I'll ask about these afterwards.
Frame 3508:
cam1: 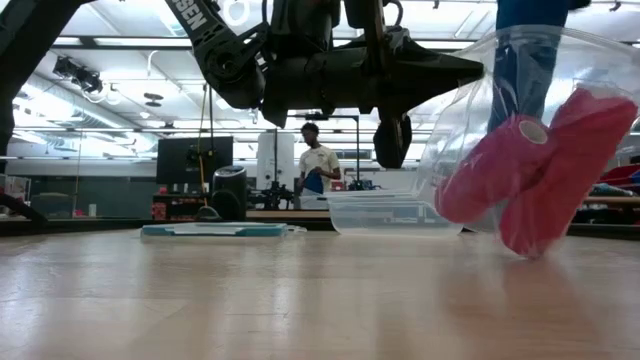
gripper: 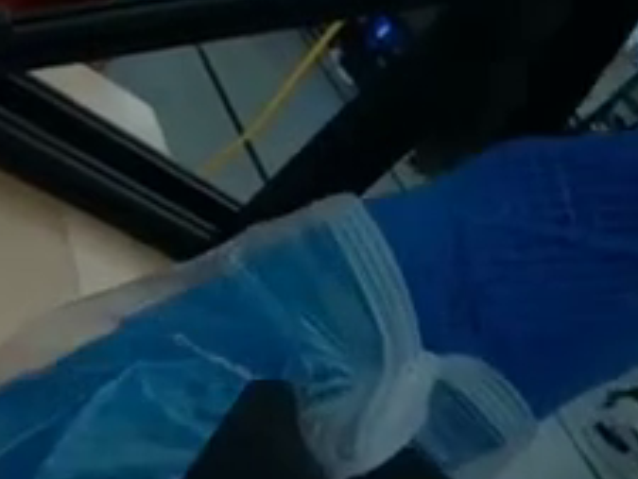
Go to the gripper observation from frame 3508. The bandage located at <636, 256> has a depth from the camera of 12.7 centimetres.
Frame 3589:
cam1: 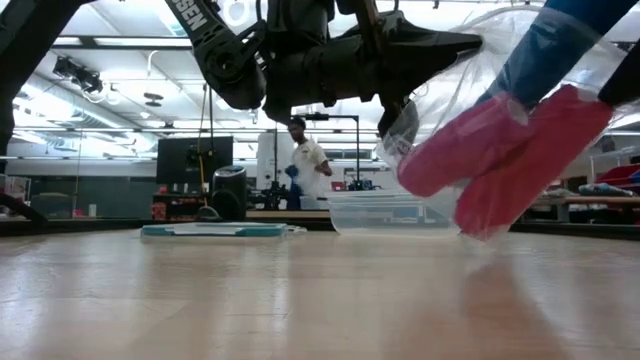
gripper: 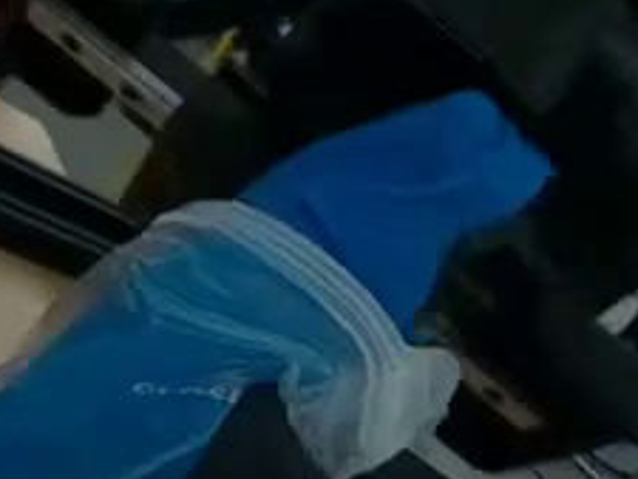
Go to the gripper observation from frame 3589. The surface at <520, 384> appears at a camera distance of 23.9 centimetres.
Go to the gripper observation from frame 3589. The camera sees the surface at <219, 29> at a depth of 42.6 centimetres.
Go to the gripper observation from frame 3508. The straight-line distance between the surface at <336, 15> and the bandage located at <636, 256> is 32.6 centimetres.
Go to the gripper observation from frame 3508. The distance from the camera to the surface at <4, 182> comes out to 41.7 centimetres.
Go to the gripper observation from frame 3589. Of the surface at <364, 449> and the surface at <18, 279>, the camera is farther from the surface at <18, 279>.
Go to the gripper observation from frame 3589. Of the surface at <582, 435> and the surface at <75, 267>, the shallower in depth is the surface at <582, 435>.
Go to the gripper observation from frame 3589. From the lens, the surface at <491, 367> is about 24.1 centimetres away.
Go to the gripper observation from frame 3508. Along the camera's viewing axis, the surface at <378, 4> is 43.8 centimetres out.
